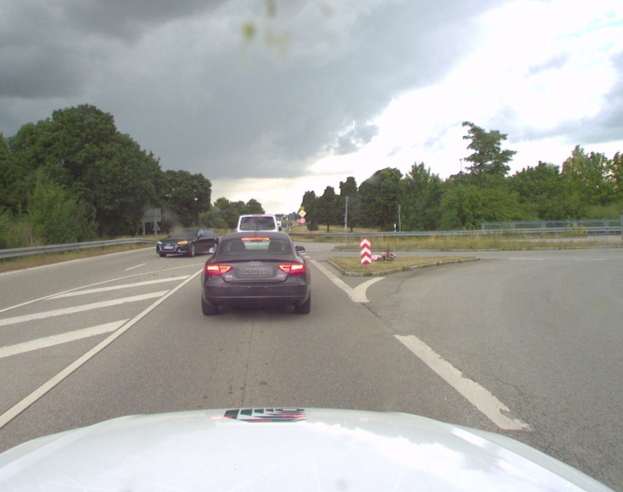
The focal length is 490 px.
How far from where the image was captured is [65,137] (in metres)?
37.5

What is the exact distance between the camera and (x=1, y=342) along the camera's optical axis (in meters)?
6.19

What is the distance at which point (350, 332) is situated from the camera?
22.9 feet

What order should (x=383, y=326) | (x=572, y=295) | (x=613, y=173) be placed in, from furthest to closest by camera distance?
1. (x=613, y=173)
2. (x=572, y=295)
3. (x=383, y=326)

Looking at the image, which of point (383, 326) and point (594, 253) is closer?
point (383, 326)

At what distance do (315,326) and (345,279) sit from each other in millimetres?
5975

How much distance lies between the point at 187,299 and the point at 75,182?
112ft

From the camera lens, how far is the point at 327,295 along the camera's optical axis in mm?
10409

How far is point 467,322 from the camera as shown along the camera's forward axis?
25.3 ft

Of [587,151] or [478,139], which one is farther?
[587,151]

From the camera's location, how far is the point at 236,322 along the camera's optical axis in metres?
7.53

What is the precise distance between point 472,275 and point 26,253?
1647cm

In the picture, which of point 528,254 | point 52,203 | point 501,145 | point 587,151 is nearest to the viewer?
point 528,254

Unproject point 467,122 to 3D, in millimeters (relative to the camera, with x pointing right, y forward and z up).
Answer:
(13626, 45135, 10930)

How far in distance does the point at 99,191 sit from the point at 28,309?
1261 inches

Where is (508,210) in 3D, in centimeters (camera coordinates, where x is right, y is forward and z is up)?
(1514, 4045, 286)

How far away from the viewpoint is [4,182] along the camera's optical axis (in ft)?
138

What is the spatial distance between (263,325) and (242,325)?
1.02ft

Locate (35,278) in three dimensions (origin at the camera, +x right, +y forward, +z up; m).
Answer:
(-8.32, 13.96, -0.98)

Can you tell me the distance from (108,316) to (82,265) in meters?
11.8

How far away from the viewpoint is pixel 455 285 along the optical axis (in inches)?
476

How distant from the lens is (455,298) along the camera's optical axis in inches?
398

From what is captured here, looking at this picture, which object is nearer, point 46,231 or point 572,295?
point 572,295
